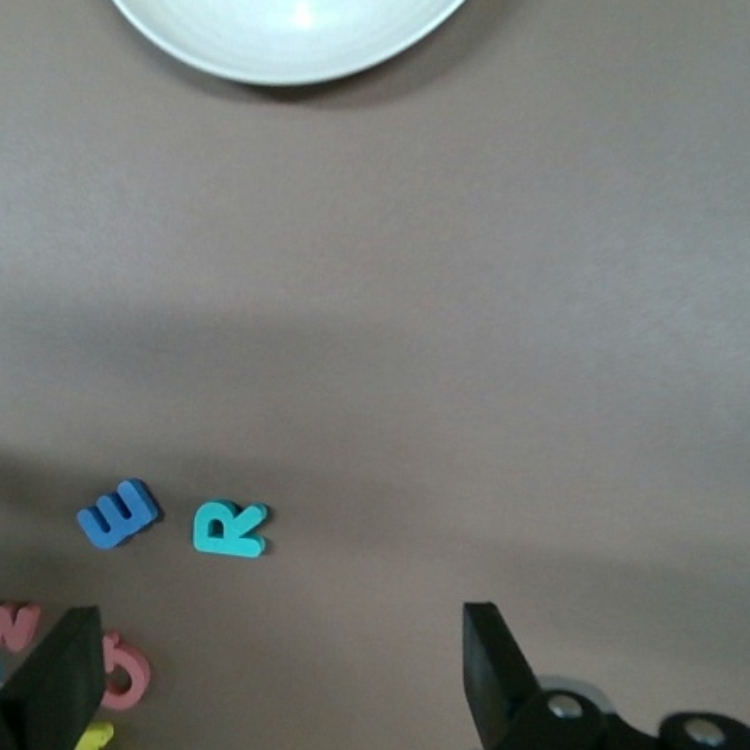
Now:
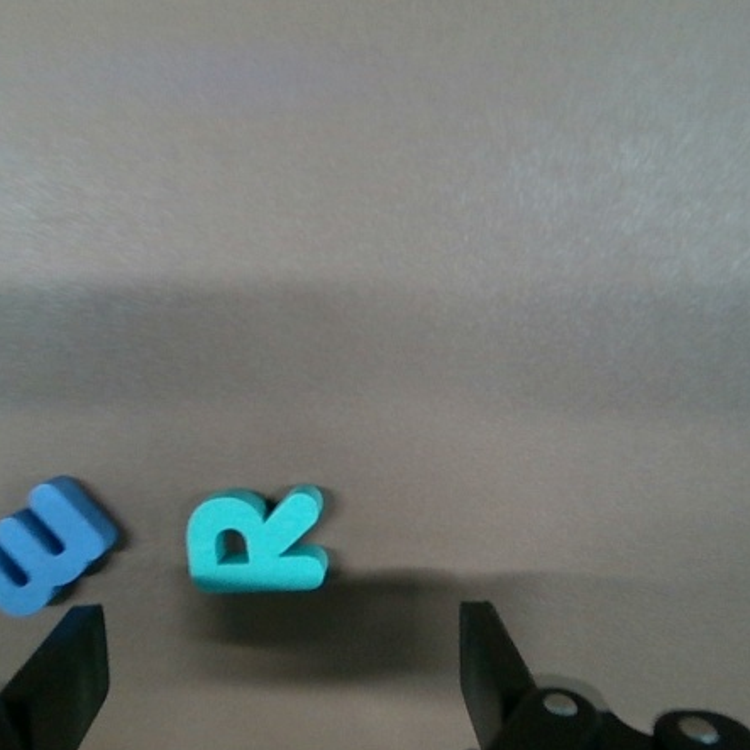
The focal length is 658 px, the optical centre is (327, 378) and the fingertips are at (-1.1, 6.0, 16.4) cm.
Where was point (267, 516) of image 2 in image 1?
[236, 515]
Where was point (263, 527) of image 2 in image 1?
[232, 521]
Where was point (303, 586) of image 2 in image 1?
[249, 555]
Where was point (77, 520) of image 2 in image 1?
[139, 501]
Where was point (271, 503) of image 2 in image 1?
[240, 508]
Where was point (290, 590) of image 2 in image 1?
[242, 556]
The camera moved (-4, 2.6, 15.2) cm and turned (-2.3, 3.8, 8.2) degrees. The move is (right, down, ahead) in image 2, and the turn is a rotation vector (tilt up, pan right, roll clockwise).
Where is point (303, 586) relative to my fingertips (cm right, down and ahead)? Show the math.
In image 1: (249, 555)
Lens distortion: small
With the camera's turn undone = (249, 555) rotated by (2.3, -3.8, -8.2) degrees = (230, 541)
Disparity in x = 230 − 303 = -73 px
Pixels from centre = 230 − 327 = -97 px
Depth = (focal length × move right − pixels from centre × move ahead) / disparity = (658 × (-4) − (-97) × 15.2) / (-73) = (-2632 − (-1474.4)) / (-73) = -1157.6 / (-73) = 15.9 cm
Right of the camera = (x − centre x) × depth / focal length = (303 − 327) × 15.9 / 658 = -0.6 cm
Down from the camera = (y − centre y) × depth / focal length = (586 − 378) × 15.9 / 658 = 5.0 cm
From the fingertips = (right, down, depth) − fingertips = (-0.6, 5.0, 15.9) − (-1.1, 6.0, 16.4) = (0.5, -1.0, -0.5) cm
Between the fingers? yes
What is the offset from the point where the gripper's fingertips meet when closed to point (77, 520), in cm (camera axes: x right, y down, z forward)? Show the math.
In image 1: (139, 501)
Lens distortion: small, but the parallax is too slight for a reliable depth
Estimated depth ≈ 16.7 cm
Right of the camera = (x − centre x) × depth / focal length = (77 − 327) × 16.7 / 658 = -6.3 cm
Down from the camera = (y − centre y) × depth / focal length = (520 − 378) × 16.7 / 658 = 3.6 cm
From the fingertips = (right, down, depth) − fingertips = (-6.3, 3.6, 16.7) − (-1.1, 6.0, 16.4) = (-5.2, -2.4, 0.3) cm
Between the fingers? no
